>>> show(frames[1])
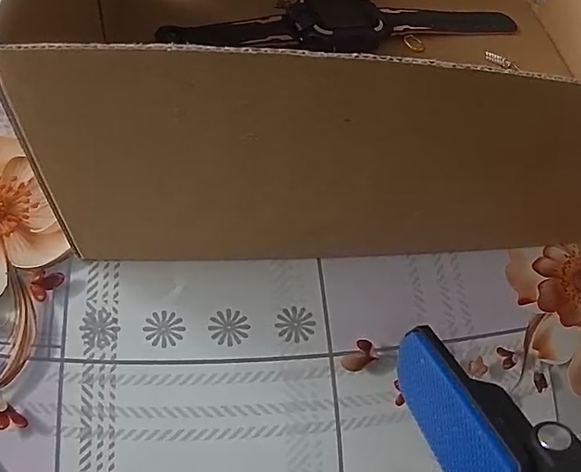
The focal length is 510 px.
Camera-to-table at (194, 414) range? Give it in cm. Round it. 17 centimeters
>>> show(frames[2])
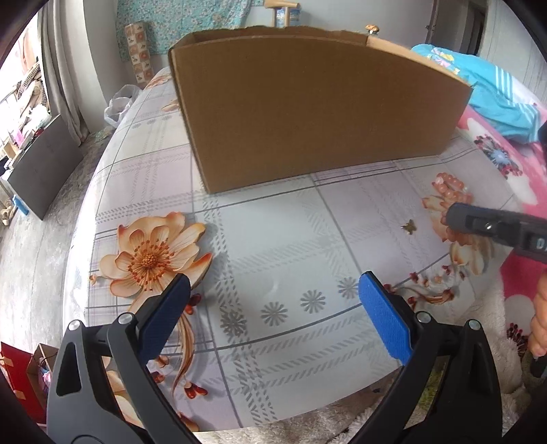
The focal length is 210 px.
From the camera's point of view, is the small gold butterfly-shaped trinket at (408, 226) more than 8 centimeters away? yes
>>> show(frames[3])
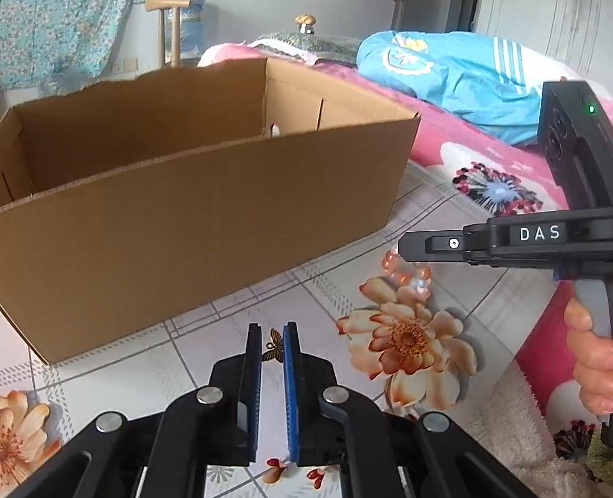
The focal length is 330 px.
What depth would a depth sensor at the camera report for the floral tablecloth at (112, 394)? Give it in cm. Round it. 15 centimeters
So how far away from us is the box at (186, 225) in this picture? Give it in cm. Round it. 15 centimeters
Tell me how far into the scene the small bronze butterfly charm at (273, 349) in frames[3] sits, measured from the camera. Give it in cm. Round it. 19 centimeters
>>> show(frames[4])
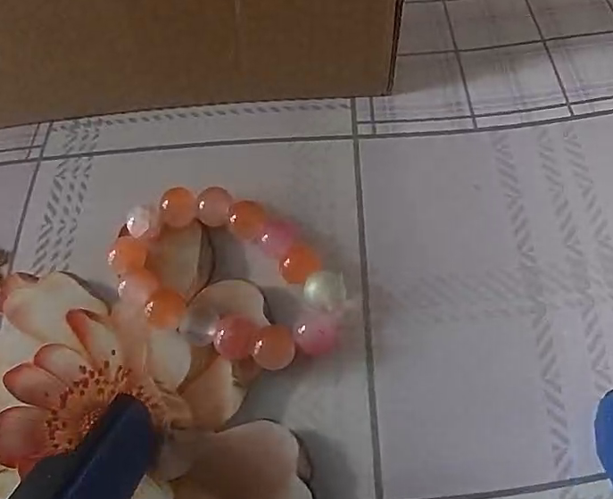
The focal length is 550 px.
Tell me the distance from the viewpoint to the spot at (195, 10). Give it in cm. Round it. 13 centimeters
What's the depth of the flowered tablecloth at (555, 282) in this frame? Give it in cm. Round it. 12 centimeters
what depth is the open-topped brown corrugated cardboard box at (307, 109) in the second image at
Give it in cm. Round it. 12 centimeters
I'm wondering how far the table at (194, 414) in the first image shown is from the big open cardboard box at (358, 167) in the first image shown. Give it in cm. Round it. 10 centimeters
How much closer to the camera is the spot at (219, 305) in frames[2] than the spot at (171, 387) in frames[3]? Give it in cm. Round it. 5 centimeters
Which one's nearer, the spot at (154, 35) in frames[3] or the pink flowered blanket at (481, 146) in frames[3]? the pink flowered blanket at (481, 146) in frames[3]
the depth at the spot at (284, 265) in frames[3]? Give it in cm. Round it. 23 centimeters
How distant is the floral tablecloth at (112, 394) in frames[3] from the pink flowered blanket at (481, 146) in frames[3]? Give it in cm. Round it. 58 centimeters
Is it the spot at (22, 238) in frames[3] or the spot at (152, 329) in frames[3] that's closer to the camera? the spot at (22, 238) in frames[3]
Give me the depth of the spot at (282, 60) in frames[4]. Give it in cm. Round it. 14 centimeters
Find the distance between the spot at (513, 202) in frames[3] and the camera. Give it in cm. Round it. 34 centimeters
